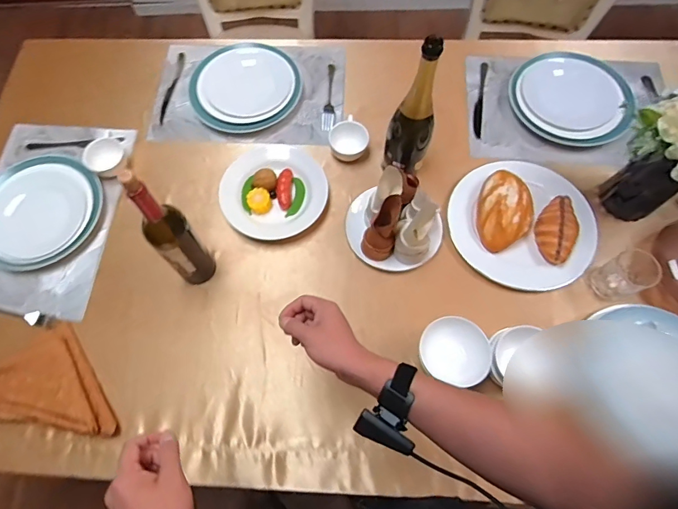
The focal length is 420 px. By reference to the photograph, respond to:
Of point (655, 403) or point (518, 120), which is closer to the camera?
point (655, 403)

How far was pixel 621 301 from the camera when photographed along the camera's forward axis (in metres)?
0.873

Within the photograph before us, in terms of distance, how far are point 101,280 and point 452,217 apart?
73.2cm

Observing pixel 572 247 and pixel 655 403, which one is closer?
pixel 655 403

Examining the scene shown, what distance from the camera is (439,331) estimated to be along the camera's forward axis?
2.339 ft

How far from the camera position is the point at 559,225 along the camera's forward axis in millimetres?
853

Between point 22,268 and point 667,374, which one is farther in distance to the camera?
point 22,268

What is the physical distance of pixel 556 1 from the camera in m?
1.482

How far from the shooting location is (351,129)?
92.0cm

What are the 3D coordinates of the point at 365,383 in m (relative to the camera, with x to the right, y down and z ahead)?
(0.030, 0.153, 0.504)

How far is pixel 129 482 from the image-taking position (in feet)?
1.404

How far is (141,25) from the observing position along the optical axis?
226.6 cm

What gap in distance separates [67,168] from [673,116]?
1.133 meters

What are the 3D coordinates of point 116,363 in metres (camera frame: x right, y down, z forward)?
(-0.423, 0.206, 0.770)

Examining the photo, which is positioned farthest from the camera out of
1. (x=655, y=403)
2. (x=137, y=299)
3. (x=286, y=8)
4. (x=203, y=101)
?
(x=286, y=8)

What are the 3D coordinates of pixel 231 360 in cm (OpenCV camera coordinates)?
(-20.2, 19.8, 77.4)

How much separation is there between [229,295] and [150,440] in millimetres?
370

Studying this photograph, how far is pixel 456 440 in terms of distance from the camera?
0.459 metres

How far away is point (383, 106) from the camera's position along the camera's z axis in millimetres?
992

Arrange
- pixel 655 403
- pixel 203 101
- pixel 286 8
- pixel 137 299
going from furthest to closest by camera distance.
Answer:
pixel 286 8 > pixel 203 101 > pixel 137 299 > pixel 655 403

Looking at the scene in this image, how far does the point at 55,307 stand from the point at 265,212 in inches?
18.06

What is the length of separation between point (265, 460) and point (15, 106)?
1.106m

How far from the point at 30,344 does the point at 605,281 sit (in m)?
1.109
